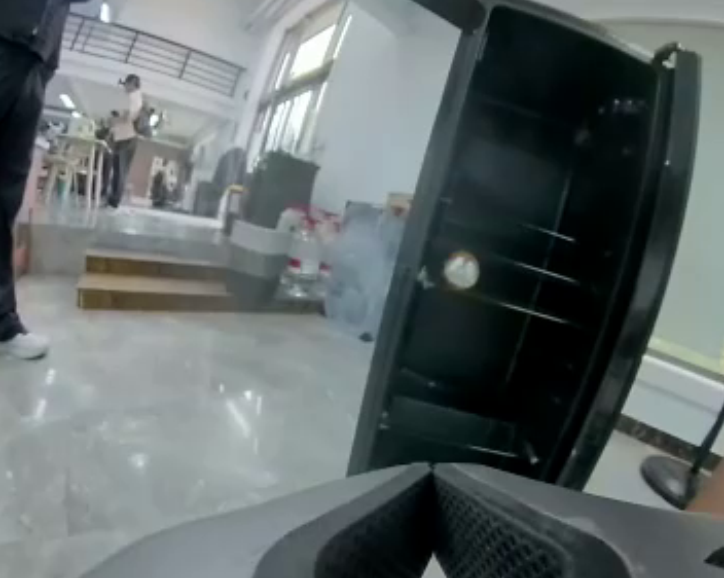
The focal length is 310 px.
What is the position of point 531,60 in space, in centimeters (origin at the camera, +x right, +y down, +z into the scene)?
(26.2, -39.0, 40.6)

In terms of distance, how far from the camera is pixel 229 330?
1.313m

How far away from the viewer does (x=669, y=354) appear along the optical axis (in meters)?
0.886

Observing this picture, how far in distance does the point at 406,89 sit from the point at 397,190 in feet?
2.865

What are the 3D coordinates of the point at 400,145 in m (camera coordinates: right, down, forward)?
(0.271, -1.139, 2.334)

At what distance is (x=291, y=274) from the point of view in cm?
204.0

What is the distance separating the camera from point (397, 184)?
2.338 metres

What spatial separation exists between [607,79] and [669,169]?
8.19 inches

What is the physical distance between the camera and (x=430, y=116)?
6.973 ft

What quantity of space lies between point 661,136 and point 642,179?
76 mm

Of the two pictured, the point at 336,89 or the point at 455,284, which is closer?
the point at 455,284

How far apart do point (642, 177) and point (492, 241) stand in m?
0.267

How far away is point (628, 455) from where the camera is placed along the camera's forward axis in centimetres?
70.2

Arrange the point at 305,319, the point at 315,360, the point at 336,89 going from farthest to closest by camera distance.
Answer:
1. the point at 336,89
2. the point at 305,319
3. the point at 315,360

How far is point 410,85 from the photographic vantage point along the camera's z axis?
7.475 ft

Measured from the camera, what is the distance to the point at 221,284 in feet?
5.899

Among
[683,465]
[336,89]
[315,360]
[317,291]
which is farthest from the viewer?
[336,89]

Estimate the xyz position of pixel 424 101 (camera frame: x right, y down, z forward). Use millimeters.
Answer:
(432, -1443, 2167)

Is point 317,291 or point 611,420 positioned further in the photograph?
point 317,291

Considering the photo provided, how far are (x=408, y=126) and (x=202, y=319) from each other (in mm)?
1981

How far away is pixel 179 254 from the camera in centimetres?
185.0

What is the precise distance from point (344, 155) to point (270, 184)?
79.3 cm

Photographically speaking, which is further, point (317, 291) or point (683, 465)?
point (317, 291)
